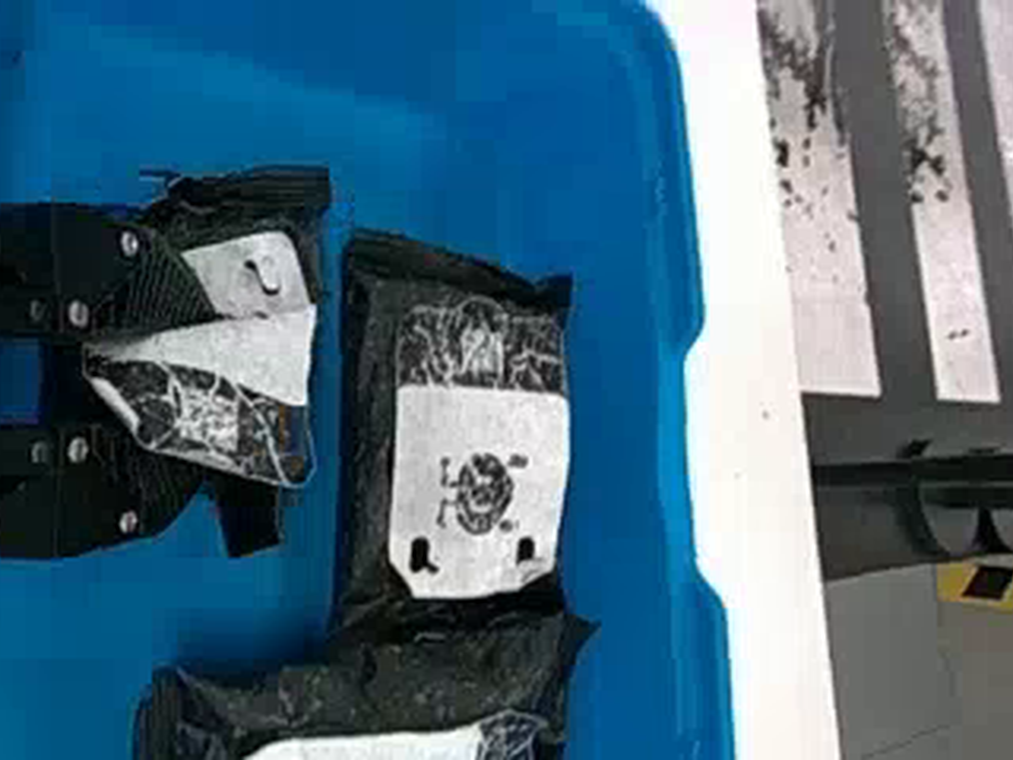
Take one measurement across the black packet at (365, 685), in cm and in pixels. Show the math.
Real size ≈ 12.2 cm
Endpoints: (153, 685), (565, 685)
Size in pixels = 565 - 153 = 412 px
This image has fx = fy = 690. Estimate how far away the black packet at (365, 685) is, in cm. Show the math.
Depth = focal length * real size / size in pixels = 690 * 12.2 / 412 = 20.4 cm
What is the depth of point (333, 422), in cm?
23.5
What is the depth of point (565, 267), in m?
0.254
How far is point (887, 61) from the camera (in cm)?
217.7
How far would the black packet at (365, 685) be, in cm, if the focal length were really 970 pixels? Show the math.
Depth = focal length * real size / size in pixels = 970 * 12.2 / 412 = 28.7 cm
